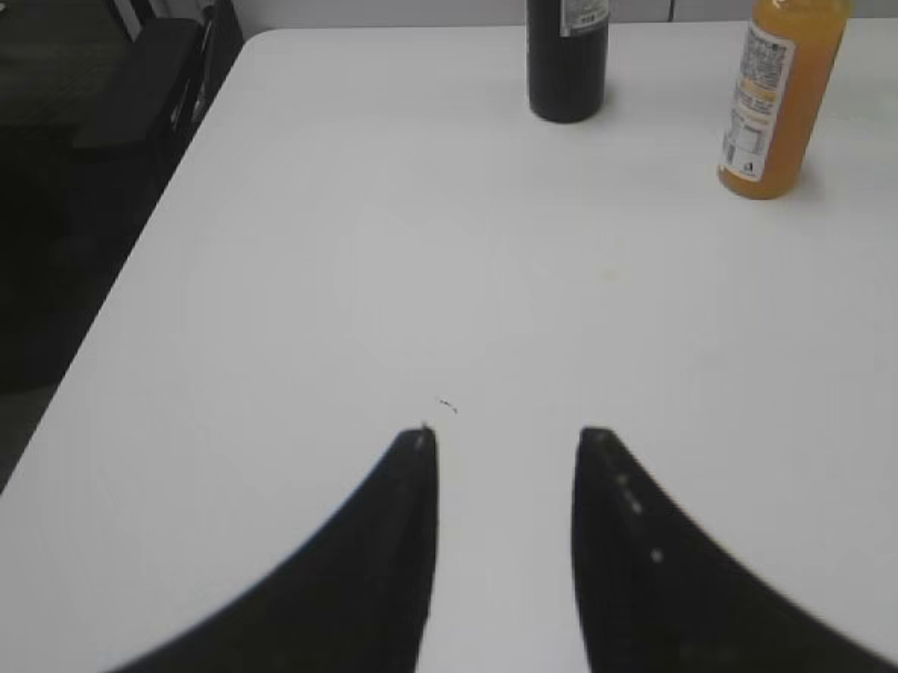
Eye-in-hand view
To point the jaws dead-on at the juice bottle at x=797, y=28, how much should they move horizontally and vertically in the tool frame? Answer in mm.
=> right: 165, up: 61
Compute the distance along the gripper's forward axis from the finger tips to the juice bottle at x=797, y=28. Answer in mm. Leave out the unit.
=> 336
